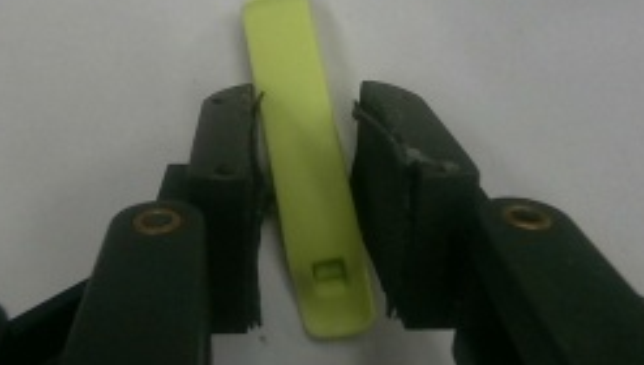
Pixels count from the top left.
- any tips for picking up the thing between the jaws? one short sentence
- Line the jaws up with its long sides and squeeze gently, since it looks thin and flat.
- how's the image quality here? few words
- Dim, a bit soft and grainy
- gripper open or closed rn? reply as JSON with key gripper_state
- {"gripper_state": "open"}
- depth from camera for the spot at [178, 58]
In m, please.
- approx. 0.114m
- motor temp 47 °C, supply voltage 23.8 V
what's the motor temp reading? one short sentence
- The motor temperature reads 47 °C.
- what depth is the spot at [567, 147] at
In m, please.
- approx. 0.112m
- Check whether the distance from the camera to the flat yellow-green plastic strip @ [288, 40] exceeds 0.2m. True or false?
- false
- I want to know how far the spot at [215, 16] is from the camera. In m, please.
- approx. 0.116m
